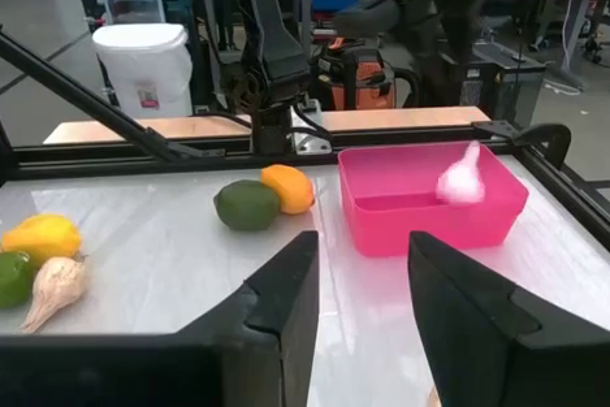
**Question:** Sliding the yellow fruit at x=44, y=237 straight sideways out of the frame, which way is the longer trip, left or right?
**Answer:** right

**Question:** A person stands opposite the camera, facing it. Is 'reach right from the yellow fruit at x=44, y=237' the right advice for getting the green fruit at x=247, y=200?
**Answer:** no

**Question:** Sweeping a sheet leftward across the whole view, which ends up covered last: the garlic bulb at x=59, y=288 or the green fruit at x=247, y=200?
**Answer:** the garlic bulb

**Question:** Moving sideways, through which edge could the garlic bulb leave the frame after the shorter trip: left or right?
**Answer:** left

